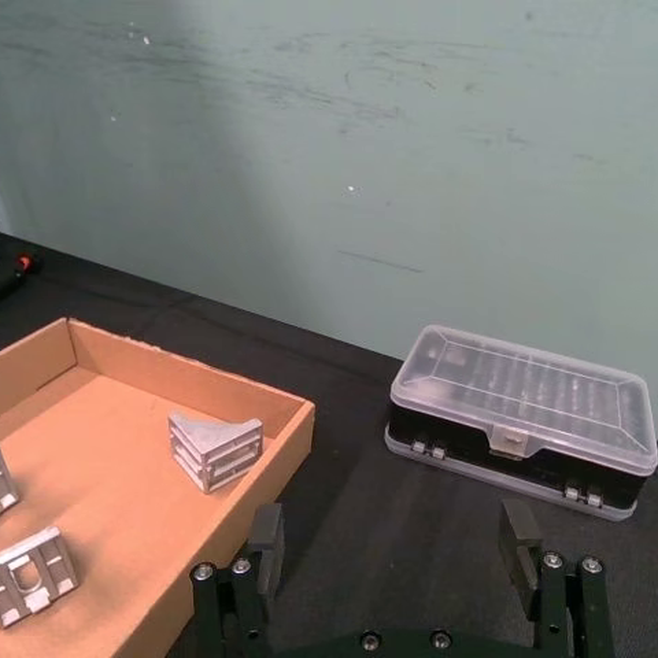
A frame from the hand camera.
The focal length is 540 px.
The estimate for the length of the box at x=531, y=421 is 155 mm.
